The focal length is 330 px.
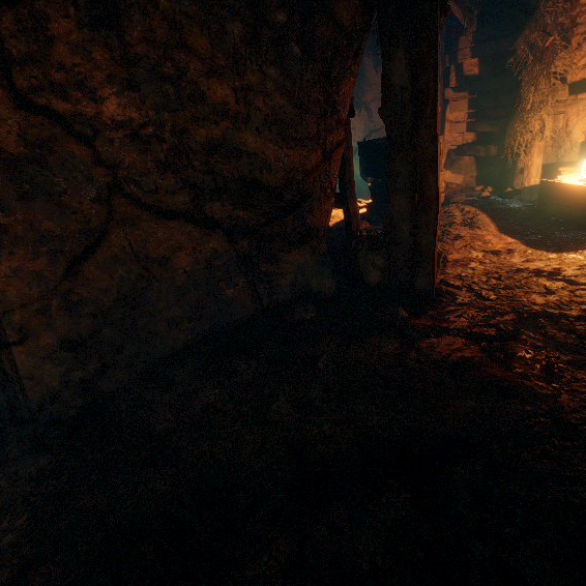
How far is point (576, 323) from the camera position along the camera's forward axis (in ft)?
10.6

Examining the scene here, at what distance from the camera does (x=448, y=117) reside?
817 centimetres

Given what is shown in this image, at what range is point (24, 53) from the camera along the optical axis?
7.61ft

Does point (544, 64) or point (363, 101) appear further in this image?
point (363, 101)

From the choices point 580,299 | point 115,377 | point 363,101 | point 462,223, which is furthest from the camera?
point 363,101

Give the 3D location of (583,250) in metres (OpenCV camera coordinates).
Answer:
(3.91, -0.59, 4.39)

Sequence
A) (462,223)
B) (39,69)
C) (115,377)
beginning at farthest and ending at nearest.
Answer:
(462,223) → (115,377) → (39,69)

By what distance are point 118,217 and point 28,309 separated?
107cm

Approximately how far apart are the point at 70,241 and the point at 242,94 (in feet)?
6.67

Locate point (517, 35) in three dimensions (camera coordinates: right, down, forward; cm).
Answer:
(433, -498, 611)

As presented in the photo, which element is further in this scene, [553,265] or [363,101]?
[363,101]

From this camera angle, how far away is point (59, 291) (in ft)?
9.75

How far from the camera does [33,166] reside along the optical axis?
266 cm

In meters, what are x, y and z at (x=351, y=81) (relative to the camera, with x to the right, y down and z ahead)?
(0.63, -2.28, 3.44)

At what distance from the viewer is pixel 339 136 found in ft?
12.1

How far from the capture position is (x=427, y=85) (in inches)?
116

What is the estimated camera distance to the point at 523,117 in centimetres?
615

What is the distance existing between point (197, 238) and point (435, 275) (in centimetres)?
276

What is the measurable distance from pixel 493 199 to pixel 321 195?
201 inches

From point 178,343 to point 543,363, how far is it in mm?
3555

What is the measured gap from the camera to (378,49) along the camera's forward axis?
921cm

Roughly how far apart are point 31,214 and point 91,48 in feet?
4.60

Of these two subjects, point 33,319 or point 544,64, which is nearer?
point 33,319
